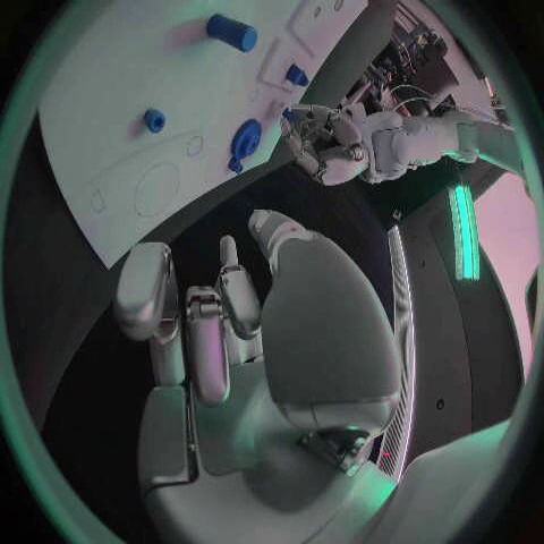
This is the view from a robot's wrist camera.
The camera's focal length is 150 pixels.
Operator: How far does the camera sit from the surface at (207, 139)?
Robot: 156mm
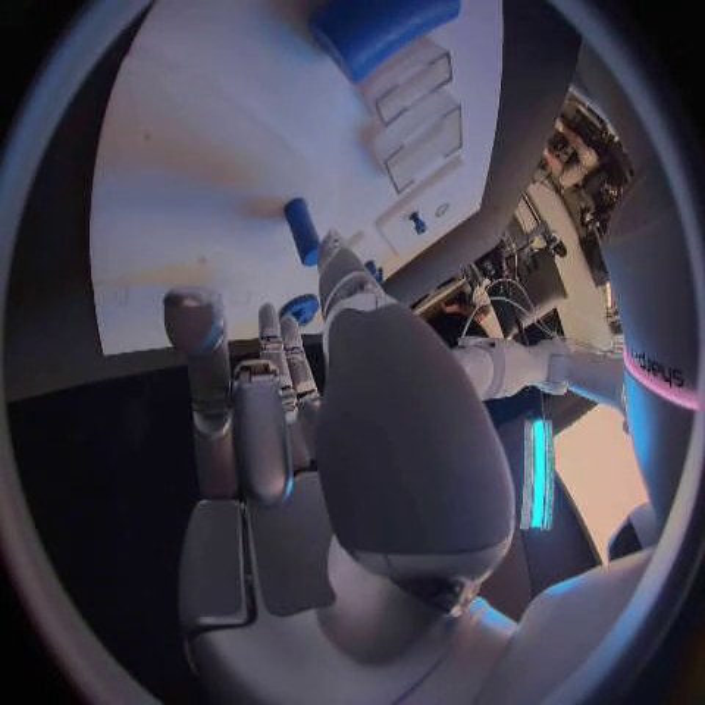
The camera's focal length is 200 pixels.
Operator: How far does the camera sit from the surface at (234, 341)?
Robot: 267mm
